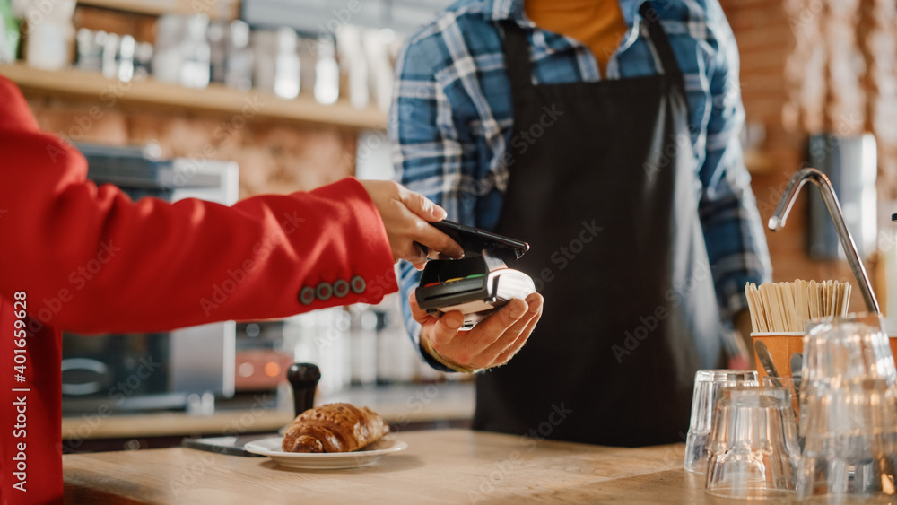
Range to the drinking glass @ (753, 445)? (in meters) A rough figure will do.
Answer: 1.2 m.
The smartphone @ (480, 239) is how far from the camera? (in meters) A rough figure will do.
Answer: 1.3 m.
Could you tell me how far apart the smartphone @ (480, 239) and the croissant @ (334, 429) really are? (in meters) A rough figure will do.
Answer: 0.3 m.
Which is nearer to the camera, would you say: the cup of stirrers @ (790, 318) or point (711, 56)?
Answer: The cup of stirrers @ (790, 318).
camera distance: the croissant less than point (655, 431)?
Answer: Yes.
